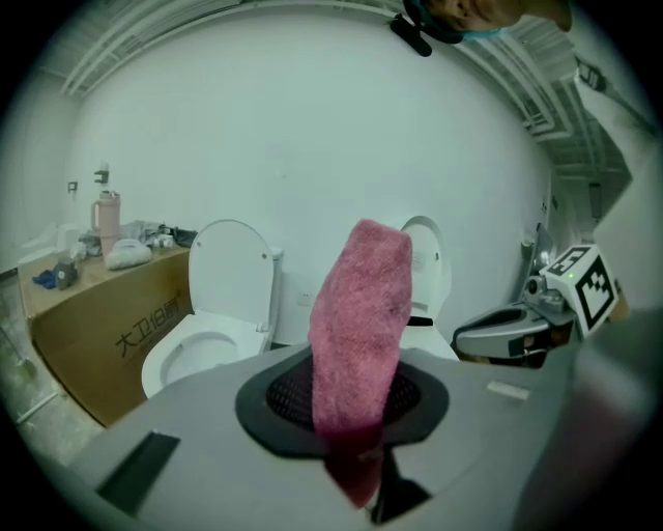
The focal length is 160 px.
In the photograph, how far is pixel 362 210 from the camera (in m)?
0.74

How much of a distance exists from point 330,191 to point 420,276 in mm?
621

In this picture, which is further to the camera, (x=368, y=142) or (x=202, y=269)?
(x=368, y=142)

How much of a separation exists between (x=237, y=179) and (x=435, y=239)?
1061 mm

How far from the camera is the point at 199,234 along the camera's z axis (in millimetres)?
477

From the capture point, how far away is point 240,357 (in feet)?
1.41

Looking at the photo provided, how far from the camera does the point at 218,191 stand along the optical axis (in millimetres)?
641

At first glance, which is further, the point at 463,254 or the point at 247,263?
the point at 463,254

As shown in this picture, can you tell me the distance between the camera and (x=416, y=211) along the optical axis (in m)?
0.77

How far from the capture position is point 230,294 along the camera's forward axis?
535 mm

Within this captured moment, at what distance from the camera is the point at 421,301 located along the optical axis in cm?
76.2

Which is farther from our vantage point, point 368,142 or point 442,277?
point 442,277

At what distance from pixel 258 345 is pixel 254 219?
56.7 centimetres

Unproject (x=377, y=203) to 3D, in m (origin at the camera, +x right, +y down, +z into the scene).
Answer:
(0.216, -0.309, 0.739)

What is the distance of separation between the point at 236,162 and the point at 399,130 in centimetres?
84.9

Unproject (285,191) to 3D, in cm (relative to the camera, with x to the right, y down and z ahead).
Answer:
(-23.1, -35.1, 68.3)

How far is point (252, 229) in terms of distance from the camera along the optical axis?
49.7cm
